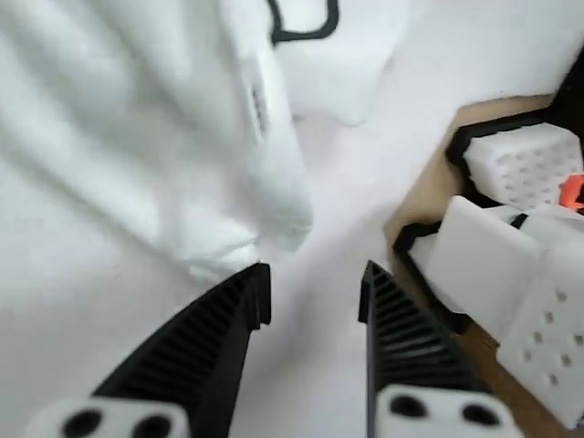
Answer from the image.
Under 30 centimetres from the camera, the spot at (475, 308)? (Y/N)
Y

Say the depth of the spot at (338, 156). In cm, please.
~17.2 centimetres

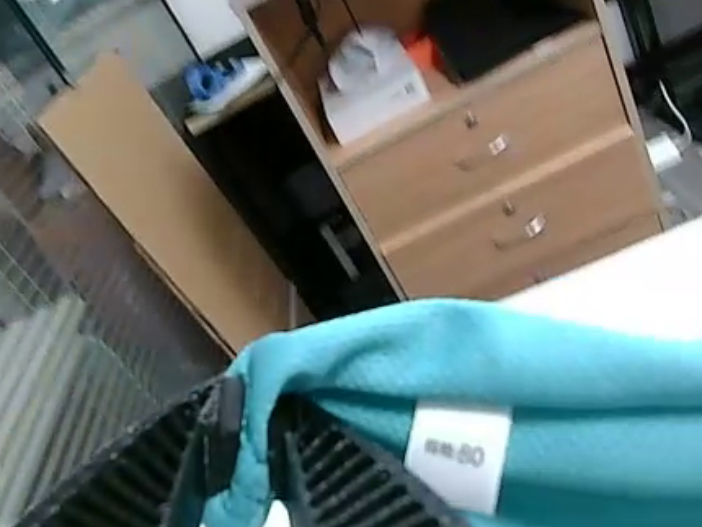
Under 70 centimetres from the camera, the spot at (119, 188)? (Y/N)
N

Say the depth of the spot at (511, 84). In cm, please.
~127.6 centimetres

